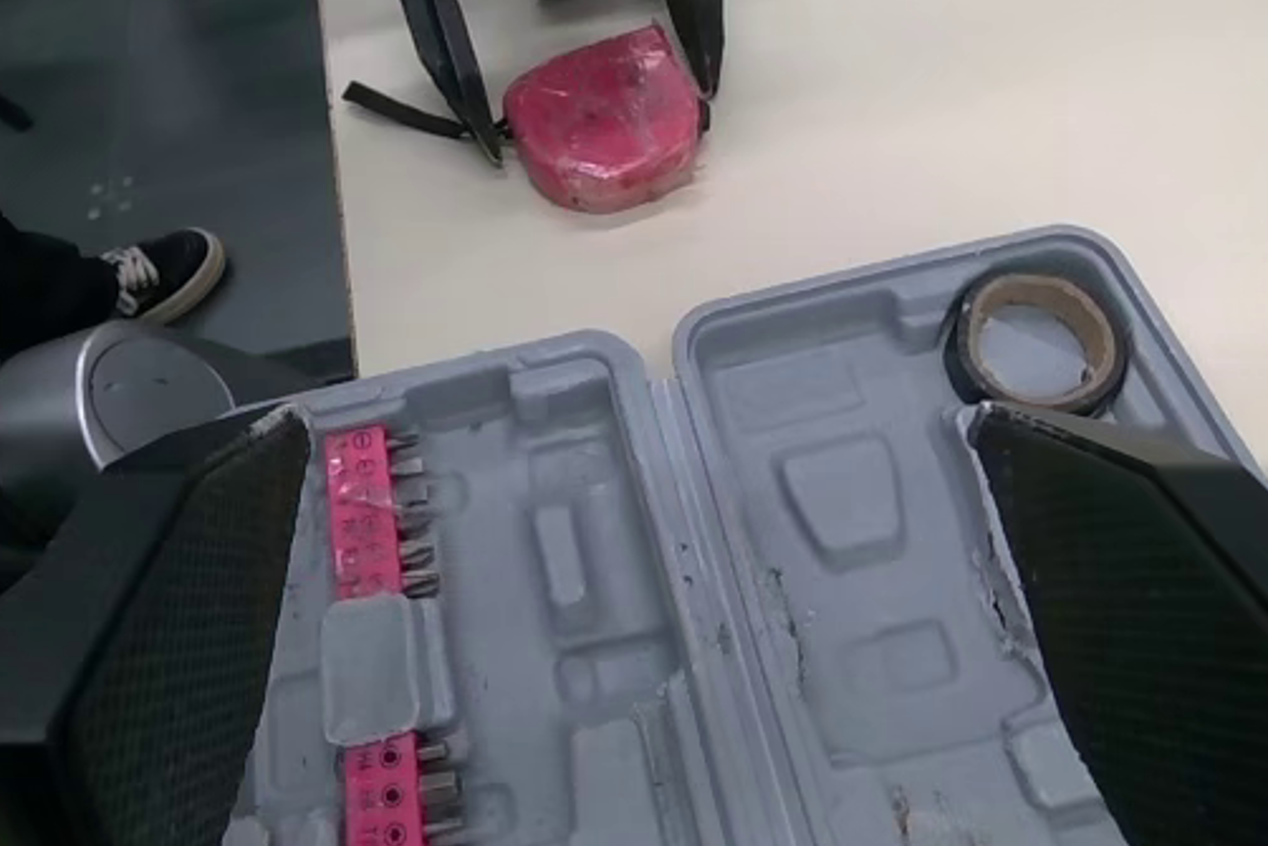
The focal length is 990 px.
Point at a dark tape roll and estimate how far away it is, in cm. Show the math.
Position in the image: (1004, 289)
Edge pixels: (949, 332), (1128, 352)
Size in pixels = sqrt((1128 - 949)^2 + (352 - 332)^2) = 180 px
True size: about 4.4 cm
Depth = focal length * true size / size in pixels = 990 * 4.4 / 180 = 24.2 cm
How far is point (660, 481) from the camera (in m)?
0.24
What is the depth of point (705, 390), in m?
0.26
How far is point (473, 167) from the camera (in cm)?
32.5
